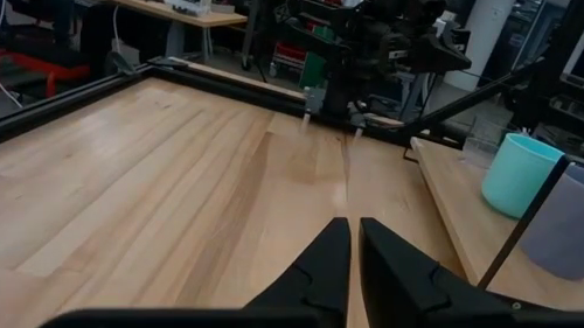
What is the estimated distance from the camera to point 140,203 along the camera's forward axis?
15.24 inches

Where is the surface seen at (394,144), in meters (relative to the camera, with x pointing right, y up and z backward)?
(0.206, 0.040, -0.746)

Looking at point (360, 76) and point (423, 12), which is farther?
point (360, 76)

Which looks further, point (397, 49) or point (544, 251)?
point (397, 49)

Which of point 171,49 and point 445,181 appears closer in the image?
point 445,181

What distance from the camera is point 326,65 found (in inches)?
28.25

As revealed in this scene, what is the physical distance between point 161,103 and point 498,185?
52.9 cm

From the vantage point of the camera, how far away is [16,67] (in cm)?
242.0

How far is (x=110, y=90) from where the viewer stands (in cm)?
63.2

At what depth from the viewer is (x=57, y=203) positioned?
1.190 feet

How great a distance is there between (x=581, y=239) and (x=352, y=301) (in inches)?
9.49

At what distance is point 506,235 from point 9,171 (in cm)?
53.4

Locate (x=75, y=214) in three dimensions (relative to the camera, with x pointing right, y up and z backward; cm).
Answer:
(-19.4, -4.6, -35.6)

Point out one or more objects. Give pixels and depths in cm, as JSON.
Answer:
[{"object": "cyan mug", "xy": [520, 175], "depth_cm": 44.7}]

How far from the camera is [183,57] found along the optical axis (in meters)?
2.23

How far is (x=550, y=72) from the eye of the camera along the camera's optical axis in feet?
2.13

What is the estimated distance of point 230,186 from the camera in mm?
454

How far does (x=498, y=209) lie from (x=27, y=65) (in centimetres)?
264.1
